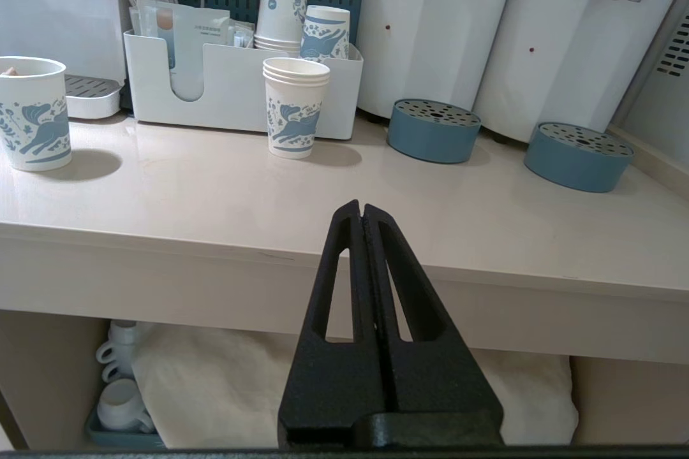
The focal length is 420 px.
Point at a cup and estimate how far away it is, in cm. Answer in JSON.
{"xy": [23, 99], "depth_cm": 35.3}
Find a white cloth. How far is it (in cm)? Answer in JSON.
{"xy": [210, 371], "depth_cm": 62.0}
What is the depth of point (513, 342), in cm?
41.3
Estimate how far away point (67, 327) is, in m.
0.57
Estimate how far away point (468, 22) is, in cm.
55.6
